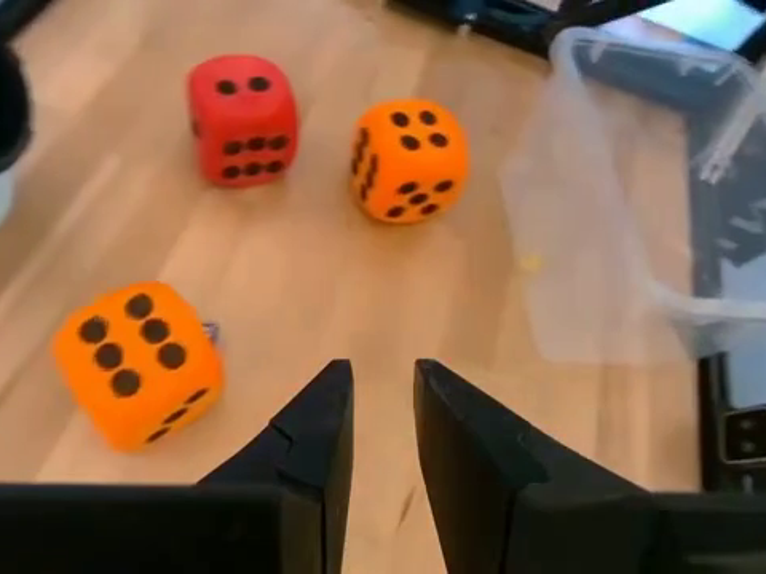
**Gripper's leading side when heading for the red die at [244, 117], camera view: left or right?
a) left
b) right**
a

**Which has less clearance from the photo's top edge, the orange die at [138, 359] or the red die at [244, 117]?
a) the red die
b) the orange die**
a

